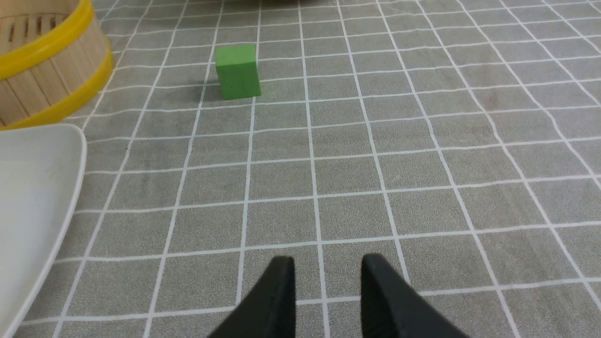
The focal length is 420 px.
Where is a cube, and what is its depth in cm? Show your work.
Position in the image: (238, 70)
Endpoints: (234, 45), (240, 98)
Apparent span = sqrt((240 - 234)^2 + (98 - 45)^2) = 53 px
Actual span: about 4.4 cm
Distance from the camera = focal length * actual span / apparent span = 420 * 4.4 / 53 = 34.9 cm
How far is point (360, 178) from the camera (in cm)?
29.7
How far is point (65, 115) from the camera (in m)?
0.366
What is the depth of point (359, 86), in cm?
37.6
